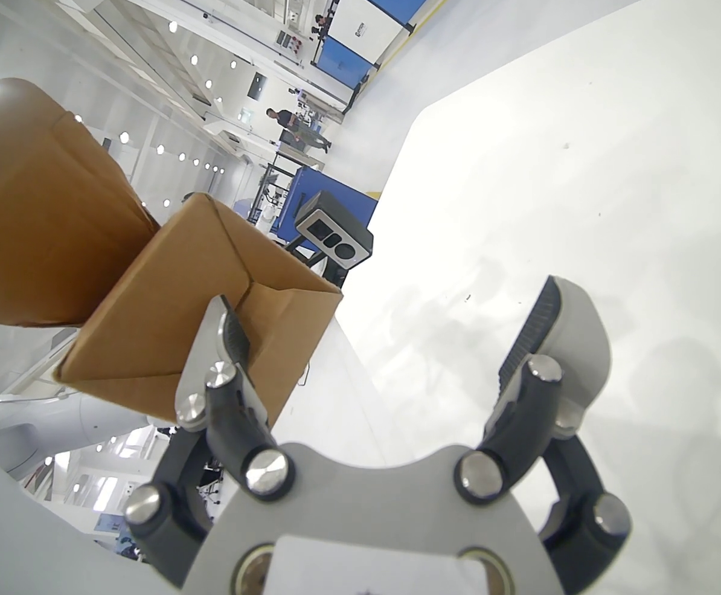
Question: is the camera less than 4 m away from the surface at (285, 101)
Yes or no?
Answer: No

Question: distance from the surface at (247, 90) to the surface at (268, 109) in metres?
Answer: Around 0.54 m

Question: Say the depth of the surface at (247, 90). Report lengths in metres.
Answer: Around 5.35 m

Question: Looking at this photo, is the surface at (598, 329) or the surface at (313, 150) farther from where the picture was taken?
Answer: The surface at (313, 150)

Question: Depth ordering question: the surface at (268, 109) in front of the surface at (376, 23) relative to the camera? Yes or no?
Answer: No

